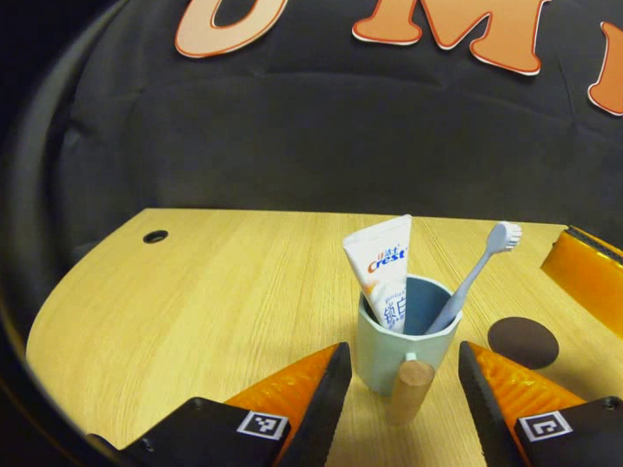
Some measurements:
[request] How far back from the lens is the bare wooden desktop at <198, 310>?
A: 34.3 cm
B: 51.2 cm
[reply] A
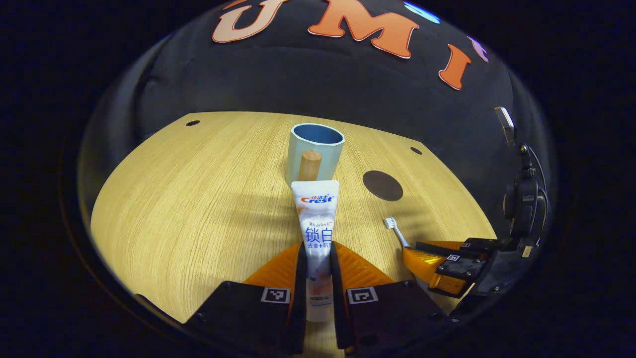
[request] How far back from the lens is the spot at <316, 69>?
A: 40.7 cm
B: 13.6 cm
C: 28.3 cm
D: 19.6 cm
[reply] A
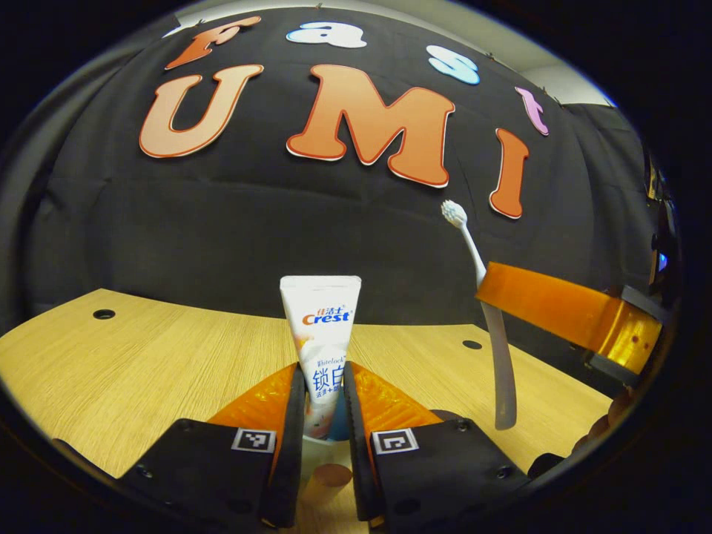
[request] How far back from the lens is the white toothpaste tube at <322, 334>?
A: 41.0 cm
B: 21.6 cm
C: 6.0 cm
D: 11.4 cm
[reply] D
